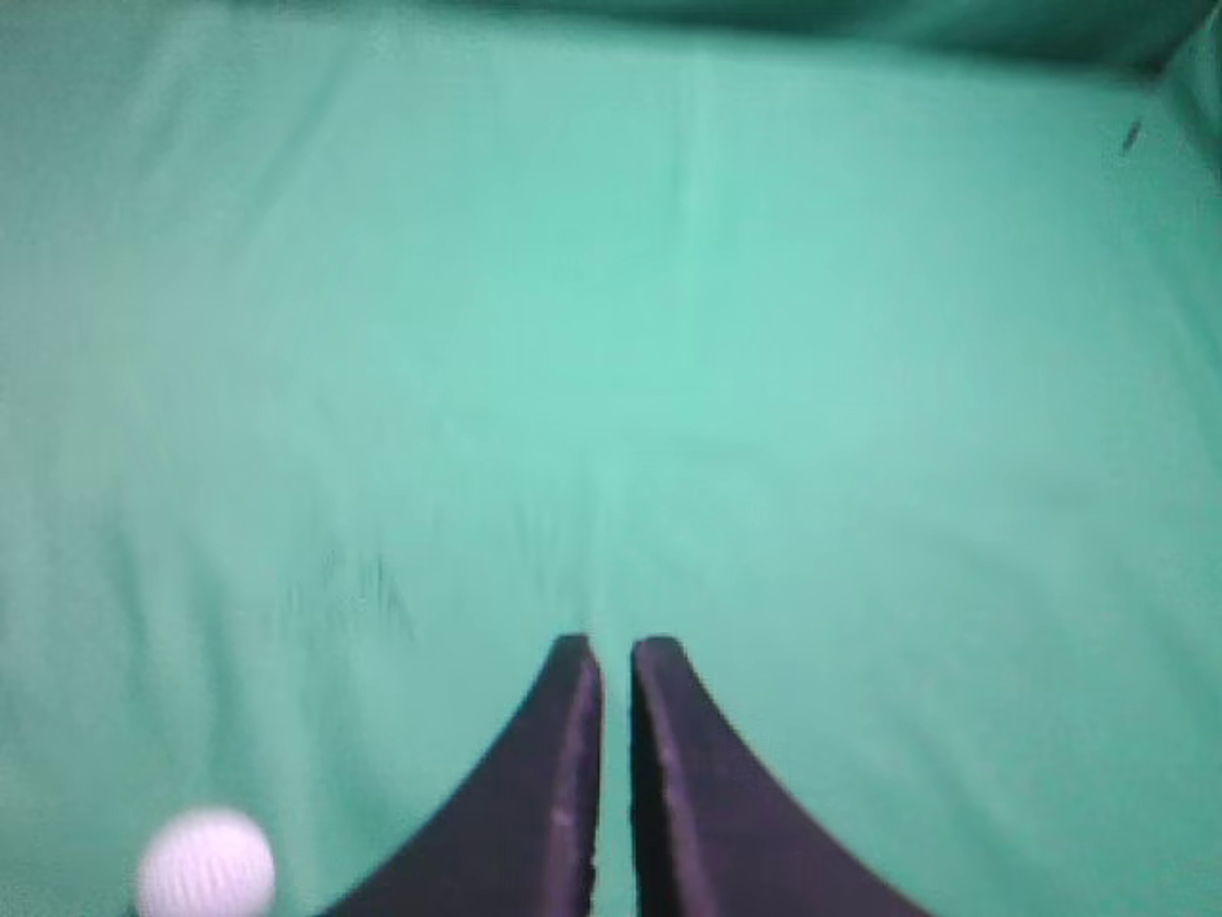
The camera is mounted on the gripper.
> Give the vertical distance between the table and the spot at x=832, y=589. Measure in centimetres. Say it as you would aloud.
Zero centimetres
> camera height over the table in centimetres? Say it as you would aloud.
Thirty-five centimetres
